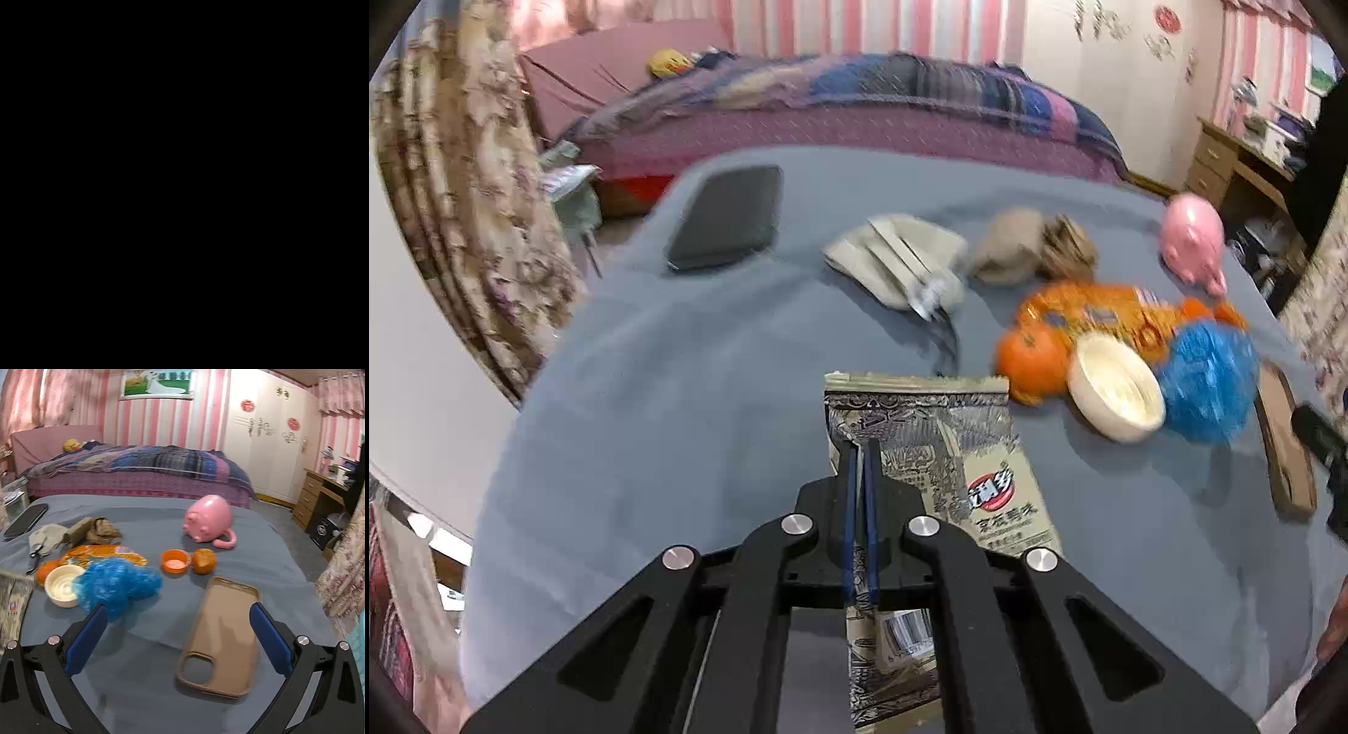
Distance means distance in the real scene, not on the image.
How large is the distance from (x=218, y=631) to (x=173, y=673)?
0.069m

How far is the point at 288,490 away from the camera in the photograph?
227.9cm

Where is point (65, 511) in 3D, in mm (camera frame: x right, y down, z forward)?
(-287, -100, 350)

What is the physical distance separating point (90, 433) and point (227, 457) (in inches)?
92.67

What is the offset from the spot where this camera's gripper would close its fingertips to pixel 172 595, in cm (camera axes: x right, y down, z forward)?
(-1.0, 1.6, 8.1)

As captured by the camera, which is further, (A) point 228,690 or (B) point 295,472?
(B) point 295,472

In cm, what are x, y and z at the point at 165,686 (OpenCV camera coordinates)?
(-1.5, 12.2, 12.1)

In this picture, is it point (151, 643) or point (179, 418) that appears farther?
point (179, 418)

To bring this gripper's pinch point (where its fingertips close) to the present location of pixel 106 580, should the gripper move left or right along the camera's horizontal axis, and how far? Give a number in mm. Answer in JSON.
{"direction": "left", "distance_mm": 70}

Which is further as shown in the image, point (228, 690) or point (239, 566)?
point (239, 566)

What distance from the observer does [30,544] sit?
0.231 metres

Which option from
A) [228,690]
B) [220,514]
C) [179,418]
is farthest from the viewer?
[179,418]

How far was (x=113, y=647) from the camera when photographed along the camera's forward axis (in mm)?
144

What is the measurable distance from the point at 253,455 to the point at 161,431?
5.293 feet

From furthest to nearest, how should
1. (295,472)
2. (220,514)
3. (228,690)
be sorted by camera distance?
(295,472), (220,514), (228,690)

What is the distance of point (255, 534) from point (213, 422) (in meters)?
2.948

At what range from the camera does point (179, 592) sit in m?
0.215

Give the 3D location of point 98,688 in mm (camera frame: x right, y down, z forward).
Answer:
(-75, 125, 105)

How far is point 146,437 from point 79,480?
2068 mm

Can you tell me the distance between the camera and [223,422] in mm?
2280

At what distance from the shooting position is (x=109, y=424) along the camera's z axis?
2379 millimetres

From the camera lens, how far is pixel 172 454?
1186 mm

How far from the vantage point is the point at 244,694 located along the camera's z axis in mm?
115

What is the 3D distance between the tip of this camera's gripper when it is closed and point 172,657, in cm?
6.8

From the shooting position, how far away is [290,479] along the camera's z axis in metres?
2.162

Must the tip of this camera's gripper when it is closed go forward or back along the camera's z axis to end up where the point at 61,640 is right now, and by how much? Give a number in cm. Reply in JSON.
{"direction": "back", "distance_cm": 7.2}

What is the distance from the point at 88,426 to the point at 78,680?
3420mm
